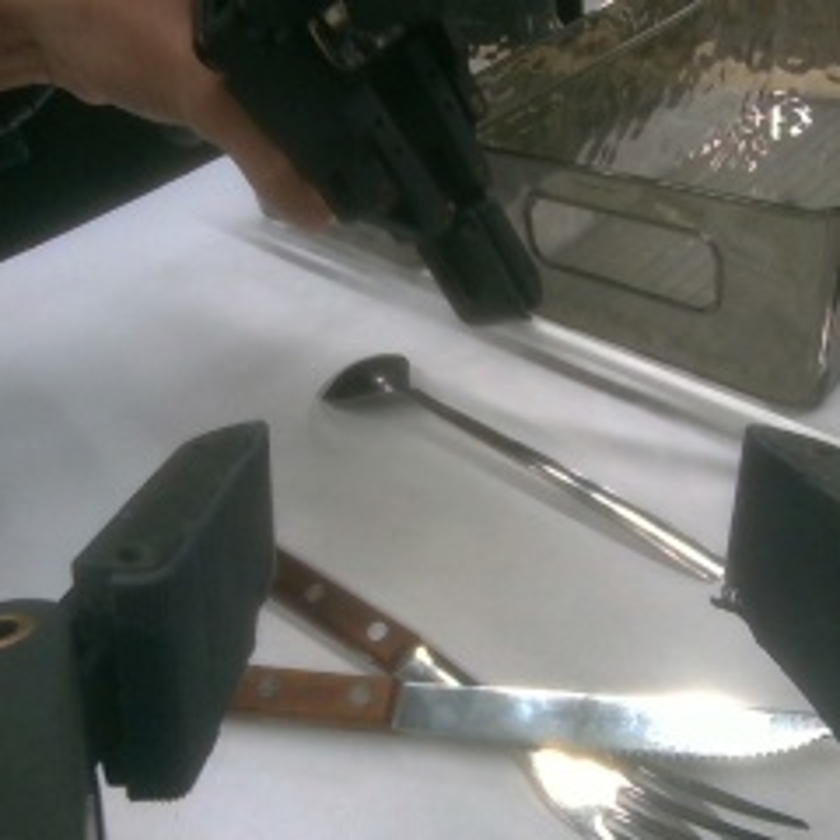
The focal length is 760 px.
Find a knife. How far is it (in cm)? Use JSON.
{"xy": [642, 726], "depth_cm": 19.0}
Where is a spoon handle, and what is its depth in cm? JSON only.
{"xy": [638, 519], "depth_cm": 24.1}
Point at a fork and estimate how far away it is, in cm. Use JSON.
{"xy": [617, 796], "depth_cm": 18.0}
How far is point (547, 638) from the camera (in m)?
0.216
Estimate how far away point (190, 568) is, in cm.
7.2
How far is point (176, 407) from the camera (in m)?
0.342
